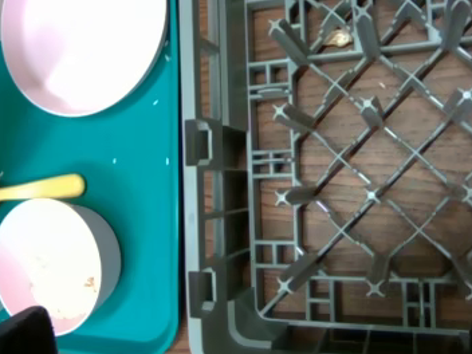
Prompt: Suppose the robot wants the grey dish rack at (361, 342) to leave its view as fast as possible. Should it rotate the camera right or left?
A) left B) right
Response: A

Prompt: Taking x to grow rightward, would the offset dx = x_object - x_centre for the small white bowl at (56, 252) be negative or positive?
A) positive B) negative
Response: B

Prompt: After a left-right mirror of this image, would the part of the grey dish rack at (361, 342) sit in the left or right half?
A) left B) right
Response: A

